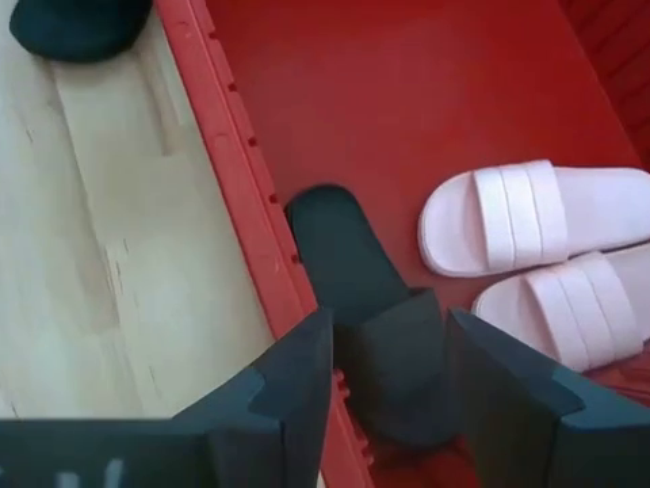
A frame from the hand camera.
the black slide at pixel (x=363, y=305) distance from viewpoint = 14.2 inches
depth to the point at (x=148, y=208) = 16.0 inches
the point at (x=168, y=147) depth (from camera) = 16.6 inches
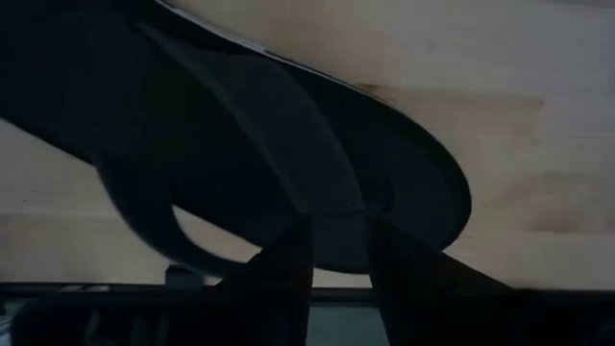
the point at (x=389, y=255) distance from viewpoint = 3.1 inches
depth to the point at (x=438, y=208) = 8.3 inches
the point at (x=174, y=286) depth (from camera) = 8.9 inches
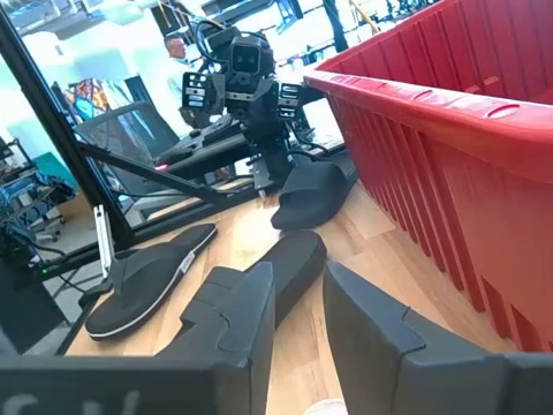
the point at (x=377, y=217) distance from viewpoint = 20.2 inches
depth to the flip-flop at pixel (x=143, y=280) = 20.7 inches
the black slide at pixel (x=294, y=261) depth (from camera) = 17.0 inches
